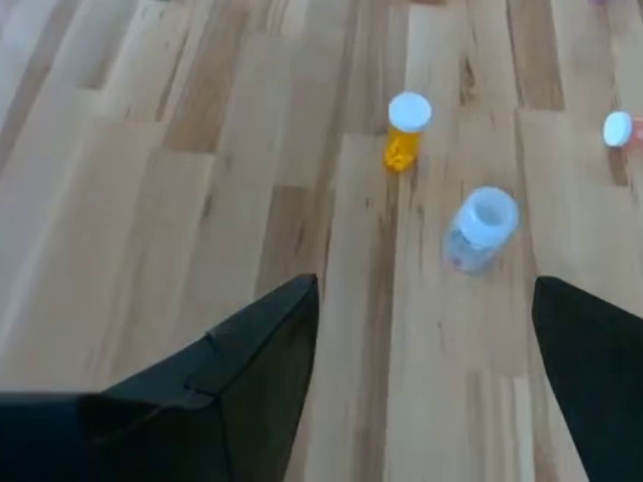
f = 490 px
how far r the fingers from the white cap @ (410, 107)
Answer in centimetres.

21.5 centimeters

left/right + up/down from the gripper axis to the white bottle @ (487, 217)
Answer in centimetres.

Right 4.4 centimeters and down 4.3 centimeters

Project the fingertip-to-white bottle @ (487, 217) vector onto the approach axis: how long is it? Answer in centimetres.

16.9 centimeters

